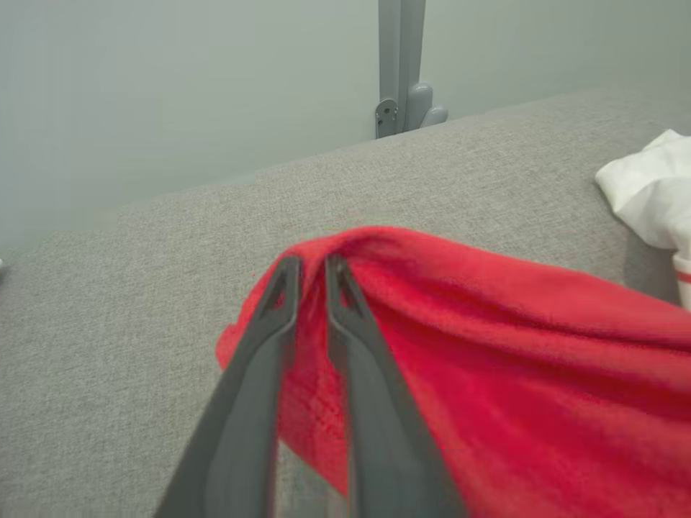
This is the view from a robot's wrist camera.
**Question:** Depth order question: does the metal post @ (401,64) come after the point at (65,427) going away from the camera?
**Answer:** yes

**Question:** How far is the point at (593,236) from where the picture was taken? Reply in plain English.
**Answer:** The depth of the point at (593,236) is 20.0 cm.

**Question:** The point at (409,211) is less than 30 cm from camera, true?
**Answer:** yes

